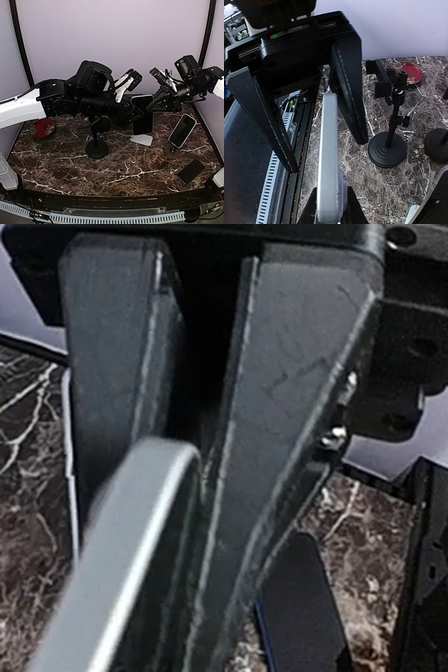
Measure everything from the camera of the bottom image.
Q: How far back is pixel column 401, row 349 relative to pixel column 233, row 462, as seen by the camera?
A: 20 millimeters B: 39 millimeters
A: B
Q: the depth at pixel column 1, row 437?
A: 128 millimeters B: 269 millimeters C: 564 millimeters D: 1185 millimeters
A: C
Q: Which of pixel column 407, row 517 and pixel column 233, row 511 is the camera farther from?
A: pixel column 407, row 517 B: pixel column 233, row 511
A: A
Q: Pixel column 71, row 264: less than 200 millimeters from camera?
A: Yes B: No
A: A
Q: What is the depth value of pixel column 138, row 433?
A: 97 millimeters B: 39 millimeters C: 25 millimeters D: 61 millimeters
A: A
